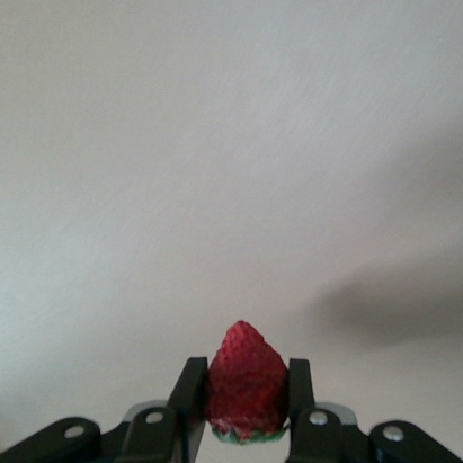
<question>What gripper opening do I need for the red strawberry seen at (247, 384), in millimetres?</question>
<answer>26mm.</answer>
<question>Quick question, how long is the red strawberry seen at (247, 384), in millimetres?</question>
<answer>39mm.</answer>
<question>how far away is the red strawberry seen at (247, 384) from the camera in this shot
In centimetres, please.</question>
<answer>13.9cm.</answer>
